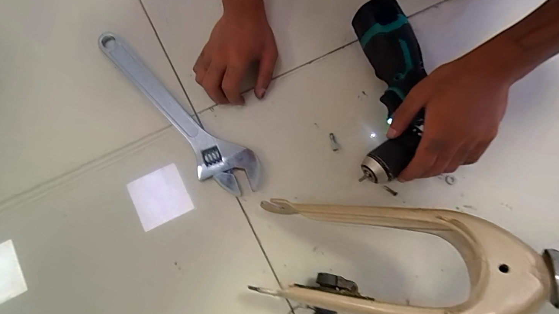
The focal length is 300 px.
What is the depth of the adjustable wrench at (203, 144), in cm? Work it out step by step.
Edges: (98, 43), (259, 182)
Real size parallel to the image plane ≈ 27.9 cm
Size in the image = √((259 − 98)² + (182 − 43)²) = 213 px
Distance = focal length × real size ÷ size in the image = 300 × 27.9 ÷ 213 = 39.3 cm
